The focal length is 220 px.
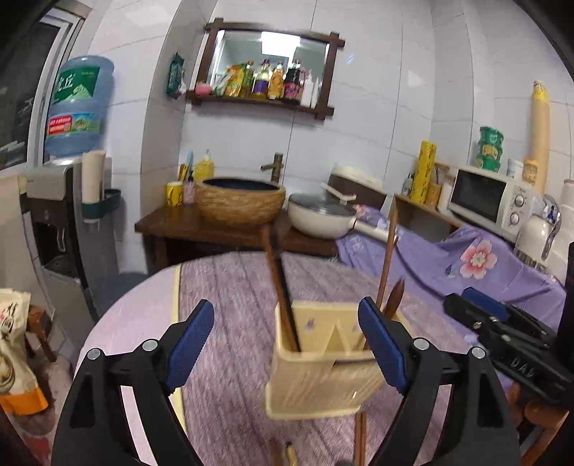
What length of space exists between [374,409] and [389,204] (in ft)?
4.105

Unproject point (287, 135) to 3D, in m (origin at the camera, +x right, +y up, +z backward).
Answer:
(0.002, 0.556, -1.063)

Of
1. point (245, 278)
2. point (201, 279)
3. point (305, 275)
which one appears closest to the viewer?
point (201, 279)

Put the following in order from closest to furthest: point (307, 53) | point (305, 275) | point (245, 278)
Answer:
1. point (245, 278)
2. point (305, 275)
3. point (307, 53)

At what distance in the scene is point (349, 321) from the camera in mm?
234

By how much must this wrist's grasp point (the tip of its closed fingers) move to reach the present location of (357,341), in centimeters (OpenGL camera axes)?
(8.9, -9.1, -11.5)

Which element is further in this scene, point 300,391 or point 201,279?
point 201,279

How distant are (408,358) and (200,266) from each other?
506 millimetres

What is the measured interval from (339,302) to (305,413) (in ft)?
0.960

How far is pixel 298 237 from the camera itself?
2.734 feet

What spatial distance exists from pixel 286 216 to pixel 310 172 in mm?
310

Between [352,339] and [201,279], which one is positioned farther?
[201,279]

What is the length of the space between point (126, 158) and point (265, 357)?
0.853 m

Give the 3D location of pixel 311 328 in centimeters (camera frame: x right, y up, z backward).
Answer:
(2.8, -9.7, -23.2)

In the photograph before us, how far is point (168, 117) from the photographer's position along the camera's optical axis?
31.05 inches

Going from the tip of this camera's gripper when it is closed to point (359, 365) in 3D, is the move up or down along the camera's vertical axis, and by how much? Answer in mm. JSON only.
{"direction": "down", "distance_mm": 80}

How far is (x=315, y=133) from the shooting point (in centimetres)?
107.1

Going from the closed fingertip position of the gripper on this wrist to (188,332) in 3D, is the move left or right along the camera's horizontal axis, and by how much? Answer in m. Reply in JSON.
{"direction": "left", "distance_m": 0.042}

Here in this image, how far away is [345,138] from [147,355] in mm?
1252

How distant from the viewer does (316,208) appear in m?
0.800

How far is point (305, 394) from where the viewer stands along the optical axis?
0.191m

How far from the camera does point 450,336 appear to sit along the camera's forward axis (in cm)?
38.3

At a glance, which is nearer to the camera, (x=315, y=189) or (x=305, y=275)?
(x=305, y=275)

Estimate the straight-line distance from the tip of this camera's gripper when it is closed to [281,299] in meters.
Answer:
0.078

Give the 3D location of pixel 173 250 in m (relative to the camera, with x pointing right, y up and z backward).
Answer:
(-0.471, -0.037, -0.831)

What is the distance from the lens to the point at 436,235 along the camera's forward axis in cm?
97.9

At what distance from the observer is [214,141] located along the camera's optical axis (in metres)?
1.033
